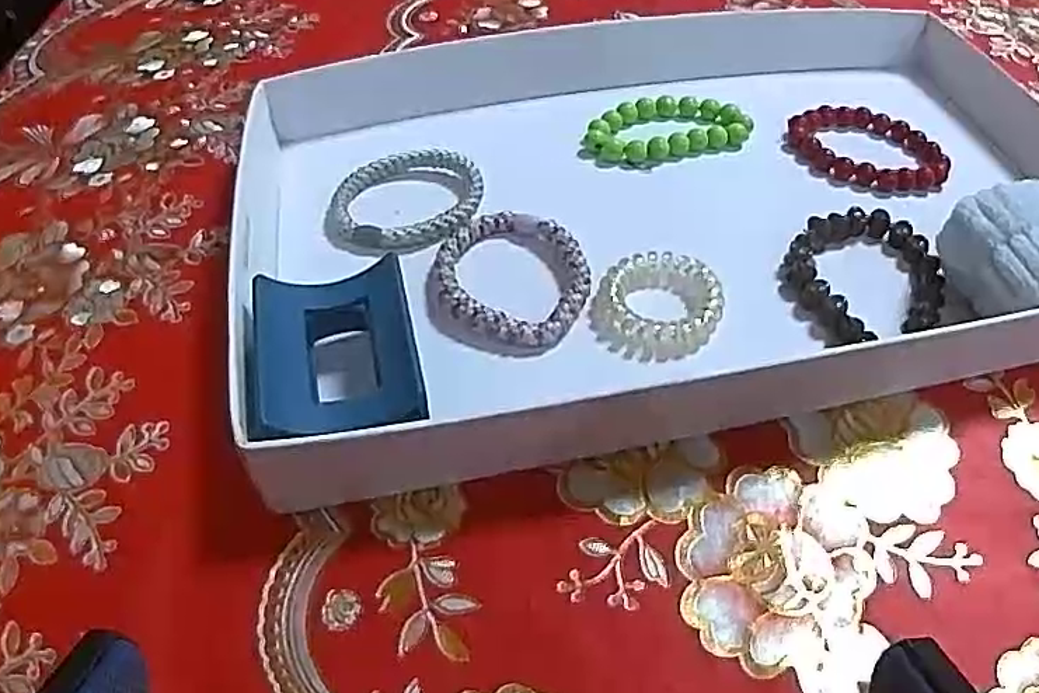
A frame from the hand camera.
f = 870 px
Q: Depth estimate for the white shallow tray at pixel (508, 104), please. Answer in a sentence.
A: The distance between the lens and the white shallow tray at pixel (508, 104) is 15 in.
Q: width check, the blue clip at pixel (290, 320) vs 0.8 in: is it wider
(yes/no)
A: Yes
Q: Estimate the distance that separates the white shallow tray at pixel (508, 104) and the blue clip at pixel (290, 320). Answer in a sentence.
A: The segment joining the white shallow tray at pixel (508, 104) and the blue clip at pixel (290, 320) has a length of 7 in.
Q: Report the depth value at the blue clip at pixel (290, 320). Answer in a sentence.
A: Seen from the camera, the blue clip at pixel (290, 320) lies at a depth of 10 in.
